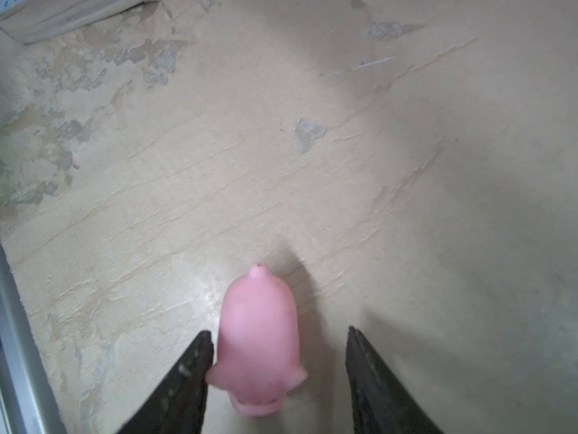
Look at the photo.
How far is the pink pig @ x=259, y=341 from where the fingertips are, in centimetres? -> ~0.8 cm.
